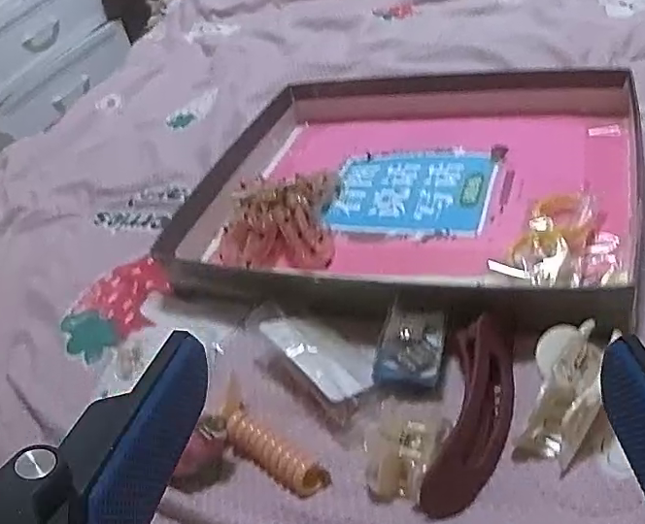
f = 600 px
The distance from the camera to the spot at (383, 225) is 16 inches.
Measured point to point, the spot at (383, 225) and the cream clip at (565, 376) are 8 inches apart.
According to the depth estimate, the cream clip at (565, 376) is 9 inches from the camera.
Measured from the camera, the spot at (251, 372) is 13 inches away.
